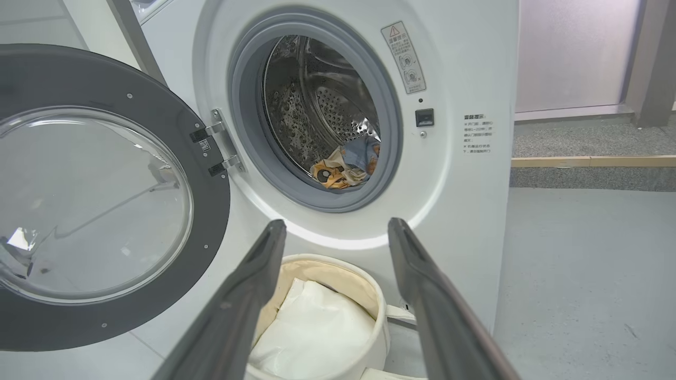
Question: The spot at (190,279) and the spot at (232,79): distance? (in m)
Answer: 0.404

Question: Of the spot at (190,279) and the spot at (203,17), which lies nearer to the camera?
Answer: spot at (203,17)

Question: The spot at (414,202) is it farther from camera than the spot at (222,205)?
Answer: No

Question: Which is closer: the spot at (314,207), the spot at (232,79)?
Answer: spot at (232,79)

Question: So how far away from us is the spot at (252,107) in this picture? (in m)
Answer: 0.526

Question: How far is the spot at (222,205) from the spot at (414,202)? (in m)
Answer: 0.399

